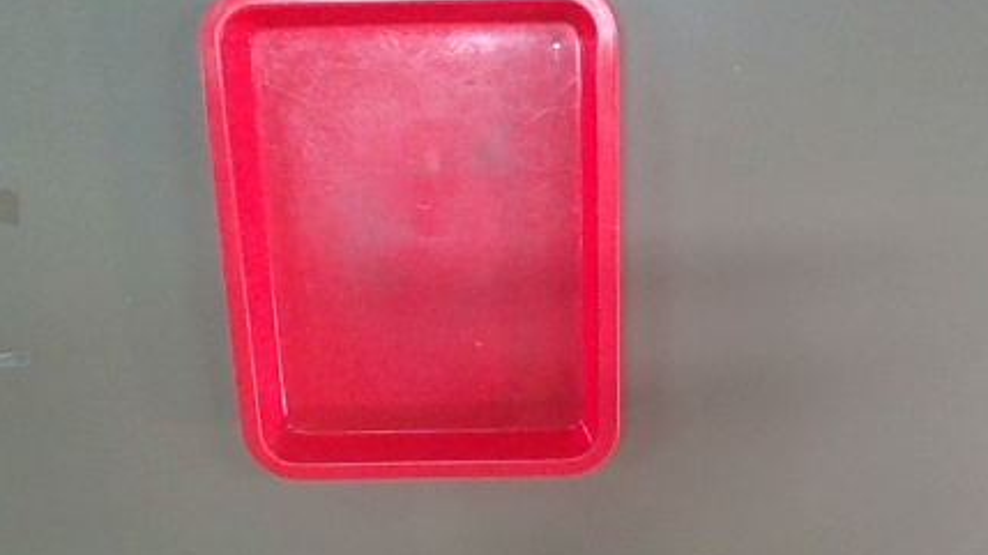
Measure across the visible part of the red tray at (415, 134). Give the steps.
Real span ≈ 26.2 cm
Opposite edges: (221, 231), (618, 226)
Apparent span = sqrt((618 - 221)^2 + (231 - 226)^2) = 397 px
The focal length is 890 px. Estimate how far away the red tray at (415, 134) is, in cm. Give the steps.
Distance from the camera = focal length * real span / apparent span = 890 * 26.2 / 397 = 58.7 cm
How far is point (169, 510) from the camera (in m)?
0.671
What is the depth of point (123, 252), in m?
0.622
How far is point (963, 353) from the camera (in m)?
0.634
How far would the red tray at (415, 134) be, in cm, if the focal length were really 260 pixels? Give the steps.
Distance from the camera = focal length * real span / apparent span = 260 * 26.2 / 397 = 17.2 cm
